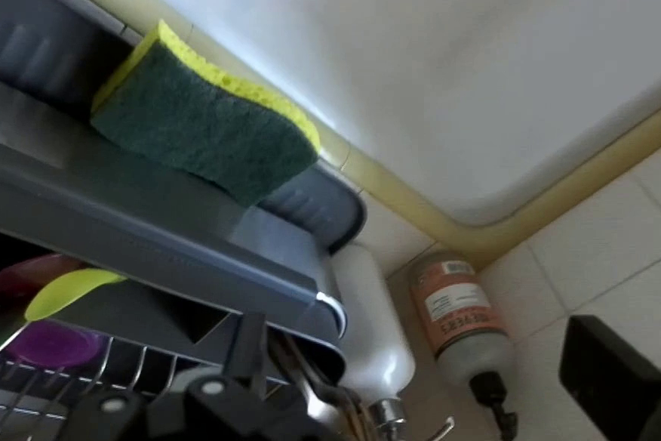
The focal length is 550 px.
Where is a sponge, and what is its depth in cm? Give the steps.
Position in the image: (184, 114)
Edge pixels: (117, 69), (290, 177)
Size in the image = √((290 - 117)² + (177 - 69)²) = 204 px
Real size ≈ 11.5 cm
Depth = focal length × real size / size in the image = 550 × 11.5 / 204 = 31.0 cm
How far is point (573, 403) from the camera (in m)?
0.45
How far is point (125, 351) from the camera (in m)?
0.48
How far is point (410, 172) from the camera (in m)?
0.50
